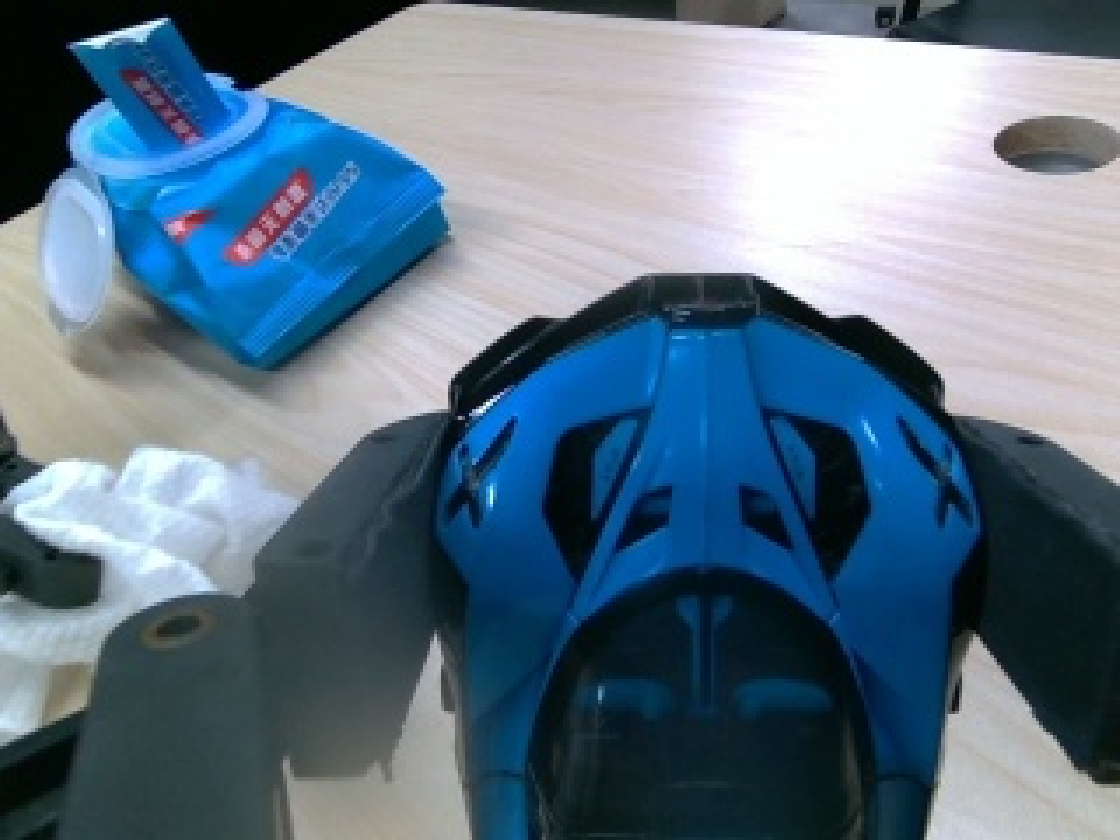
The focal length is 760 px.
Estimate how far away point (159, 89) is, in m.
0.312
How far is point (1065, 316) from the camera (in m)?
0.254
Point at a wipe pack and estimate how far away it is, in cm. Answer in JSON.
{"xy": [267, 215], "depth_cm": 30.3}
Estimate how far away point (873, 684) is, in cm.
7.3
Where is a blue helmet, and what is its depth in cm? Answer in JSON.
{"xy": [708, 516], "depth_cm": 7.2}
